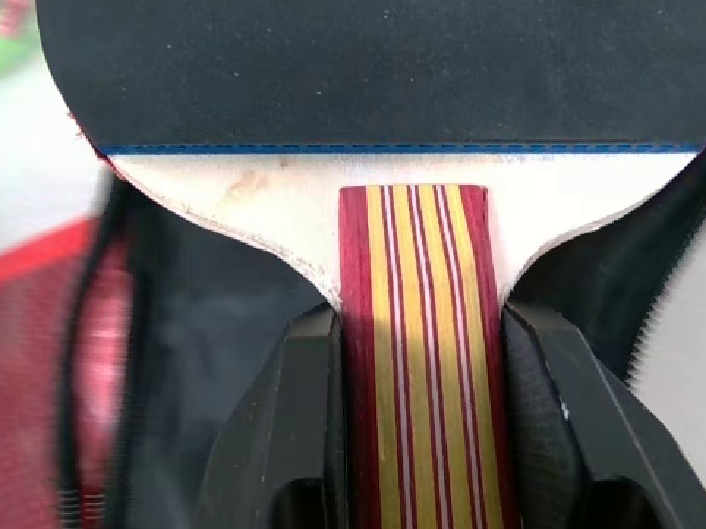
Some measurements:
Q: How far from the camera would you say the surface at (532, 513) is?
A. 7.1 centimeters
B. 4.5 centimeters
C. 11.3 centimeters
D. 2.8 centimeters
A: A
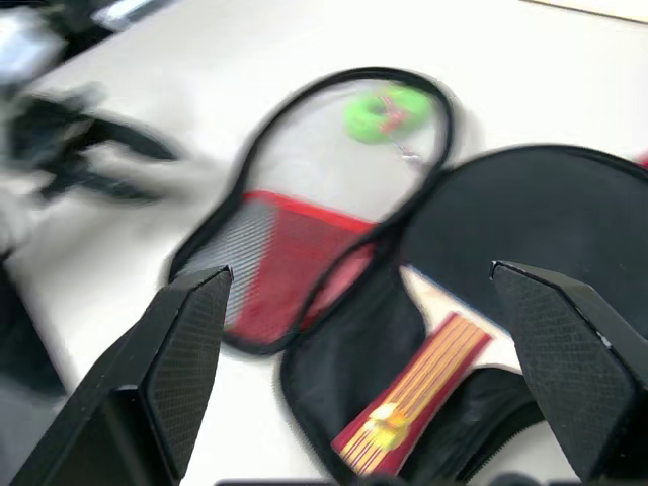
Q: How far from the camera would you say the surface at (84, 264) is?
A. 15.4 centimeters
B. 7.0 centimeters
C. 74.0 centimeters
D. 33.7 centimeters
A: D
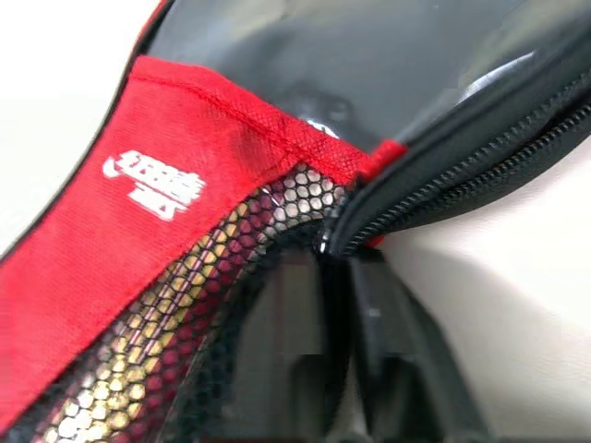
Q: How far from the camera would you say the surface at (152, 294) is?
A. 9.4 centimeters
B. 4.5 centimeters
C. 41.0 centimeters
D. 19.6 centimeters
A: A
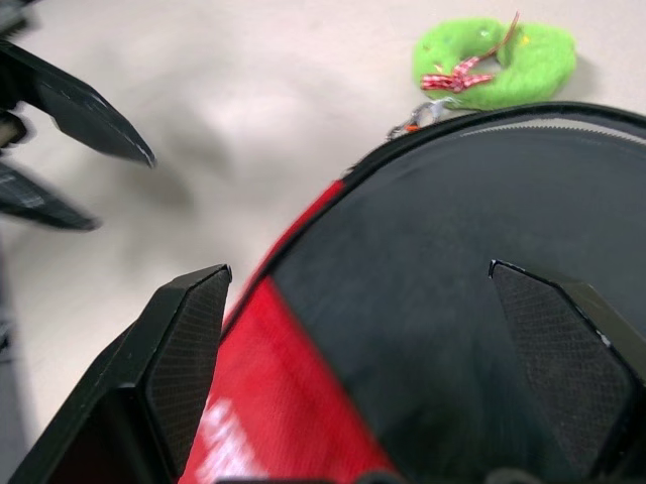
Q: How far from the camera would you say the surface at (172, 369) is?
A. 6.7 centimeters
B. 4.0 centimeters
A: A
